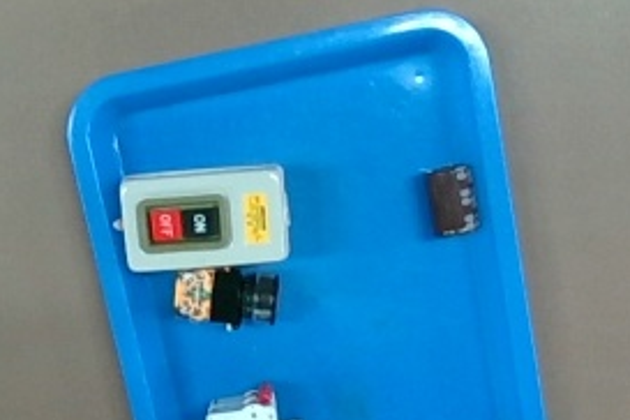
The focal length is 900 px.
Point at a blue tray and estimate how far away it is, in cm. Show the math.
Pixel: (398, 347)
Edges: (115, 334), (517, 251)
Span in pixels = sqrt((517 - 115)^2 + (334 - 251)^2) = 410 px
True span ≈ 26.1 cm
Distance = focal length * true span / span in pixels = 900 * 26.1 / 410 = 57.3 cm
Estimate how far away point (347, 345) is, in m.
0.606
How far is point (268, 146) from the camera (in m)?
0.581
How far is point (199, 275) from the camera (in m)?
0.567
